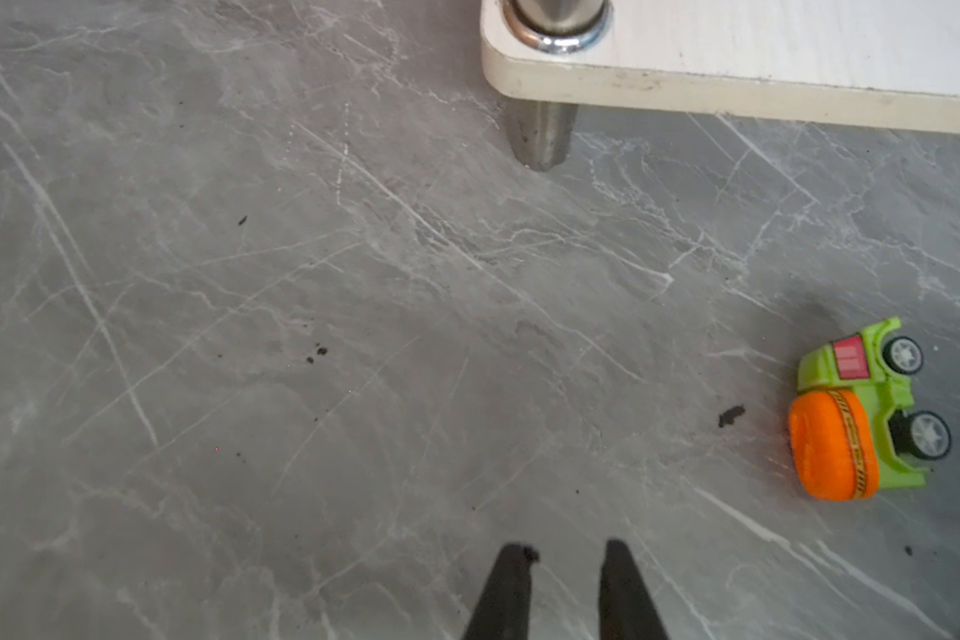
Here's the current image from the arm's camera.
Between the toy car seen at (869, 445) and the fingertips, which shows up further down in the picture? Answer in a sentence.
The fingertips are further down in the picture.
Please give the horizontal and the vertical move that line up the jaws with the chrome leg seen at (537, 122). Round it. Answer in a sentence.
Centering the claw on the chrome leg seen at (537, 122) means moving it 1 centimeter to the left and 4 centimeters up.
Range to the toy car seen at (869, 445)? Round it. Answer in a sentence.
From the viewpoint of this photo, the toy car seen at (869, 445) is 16 centimeters away.
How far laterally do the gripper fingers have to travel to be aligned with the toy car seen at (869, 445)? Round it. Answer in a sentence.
Laterally, the toy car seen at (869, 445) lies away from the gripper tips by 9 centimeters to the right.
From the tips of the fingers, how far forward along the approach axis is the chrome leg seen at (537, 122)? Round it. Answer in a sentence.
The approach depth from the fingertips to the chrome leg seen at (537, 122) is about 13 centimeters.
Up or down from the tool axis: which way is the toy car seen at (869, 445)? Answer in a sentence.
In the gripper's own frame, pointing straight at the toy car seen at (869, 445) requires the gripper to move down.
